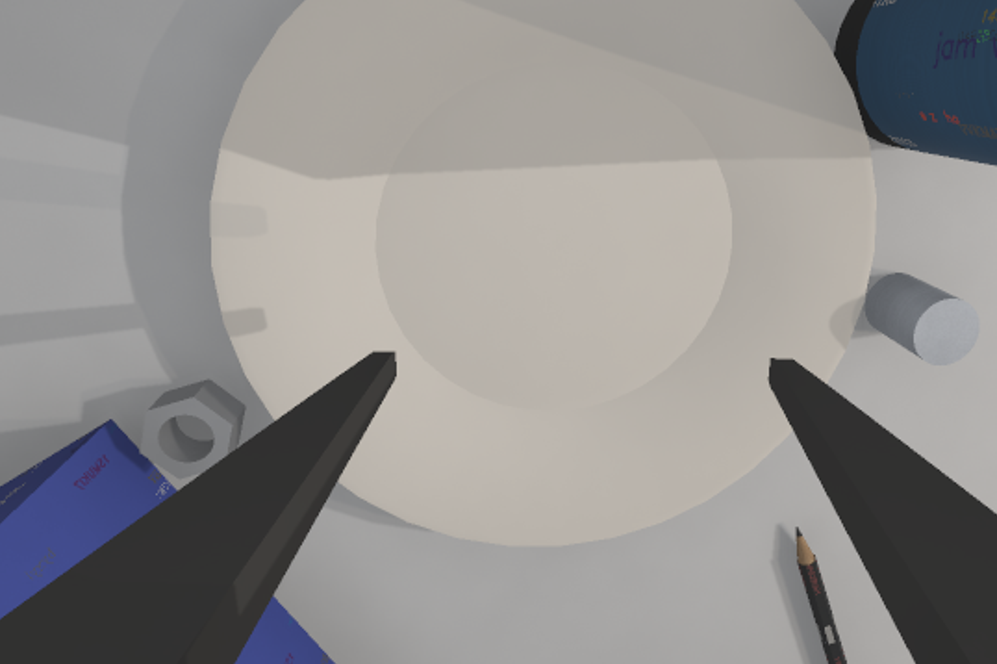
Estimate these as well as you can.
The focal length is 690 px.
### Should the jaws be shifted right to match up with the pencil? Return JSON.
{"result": true}

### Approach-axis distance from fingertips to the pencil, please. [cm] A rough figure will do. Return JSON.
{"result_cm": 9}

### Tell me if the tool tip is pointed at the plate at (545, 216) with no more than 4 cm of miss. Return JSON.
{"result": true}

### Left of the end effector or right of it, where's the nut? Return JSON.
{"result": "left"}

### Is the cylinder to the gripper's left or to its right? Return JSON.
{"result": "right"}

